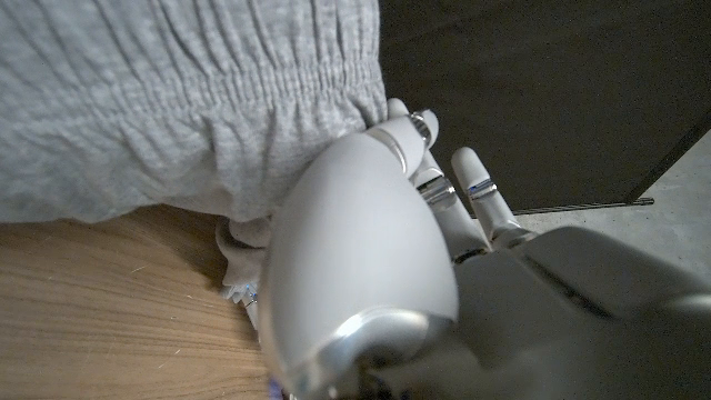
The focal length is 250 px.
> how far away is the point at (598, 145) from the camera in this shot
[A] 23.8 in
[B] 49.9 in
[A] 23.8 in
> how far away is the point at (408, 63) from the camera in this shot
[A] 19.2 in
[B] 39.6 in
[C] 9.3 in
[A] 19.2 in
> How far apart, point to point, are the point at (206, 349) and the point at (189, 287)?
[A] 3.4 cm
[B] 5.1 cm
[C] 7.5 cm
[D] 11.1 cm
[C] 7.5 cm
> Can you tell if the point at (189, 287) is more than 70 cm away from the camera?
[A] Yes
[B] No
[B] No
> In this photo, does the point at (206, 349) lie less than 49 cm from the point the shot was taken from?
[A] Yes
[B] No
[A] Yes
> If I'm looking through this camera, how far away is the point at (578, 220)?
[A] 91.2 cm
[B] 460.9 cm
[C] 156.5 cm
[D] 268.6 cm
[A] 91.2 cm
